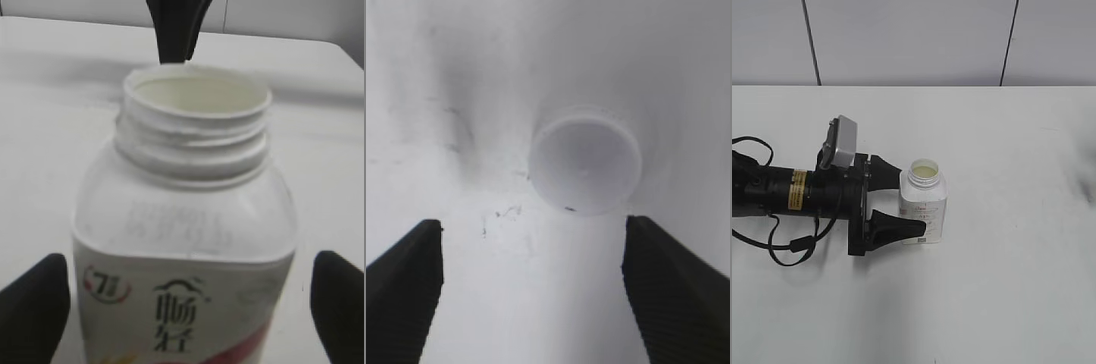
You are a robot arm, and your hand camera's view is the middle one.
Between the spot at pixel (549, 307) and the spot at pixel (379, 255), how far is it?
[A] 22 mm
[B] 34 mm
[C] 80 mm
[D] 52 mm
C
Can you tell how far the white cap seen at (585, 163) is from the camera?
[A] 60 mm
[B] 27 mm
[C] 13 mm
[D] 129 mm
D
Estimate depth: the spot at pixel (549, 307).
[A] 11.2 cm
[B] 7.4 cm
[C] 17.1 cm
C
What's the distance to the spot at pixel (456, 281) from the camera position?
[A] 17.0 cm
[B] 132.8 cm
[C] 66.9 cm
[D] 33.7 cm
A
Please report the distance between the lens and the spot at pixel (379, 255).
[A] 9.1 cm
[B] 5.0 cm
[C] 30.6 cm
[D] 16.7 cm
D
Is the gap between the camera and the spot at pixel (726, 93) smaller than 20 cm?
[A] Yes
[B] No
A
